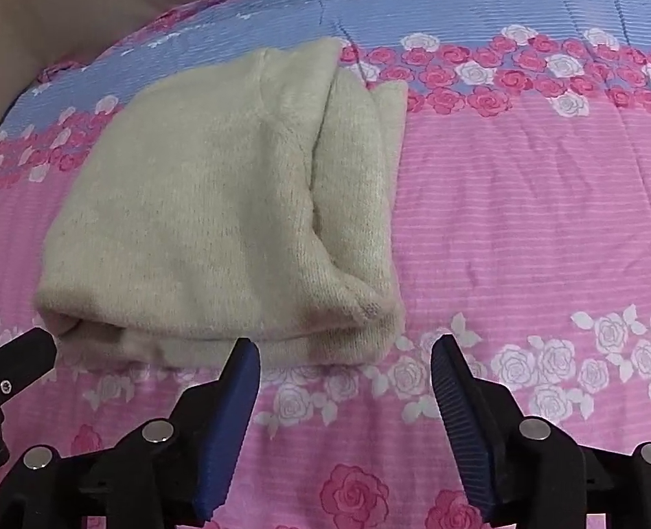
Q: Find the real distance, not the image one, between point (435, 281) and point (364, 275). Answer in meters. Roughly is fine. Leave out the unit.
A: 0.05
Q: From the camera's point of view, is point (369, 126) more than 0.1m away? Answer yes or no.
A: Yes
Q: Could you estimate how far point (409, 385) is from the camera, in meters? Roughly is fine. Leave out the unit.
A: 0.23
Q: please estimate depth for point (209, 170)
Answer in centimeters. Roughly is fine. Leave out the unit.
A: 27
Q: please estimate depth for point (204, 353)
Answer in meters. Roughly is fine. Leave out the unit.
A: 0.26
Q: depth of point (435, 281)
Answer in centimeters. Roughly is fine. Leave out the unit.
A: 25
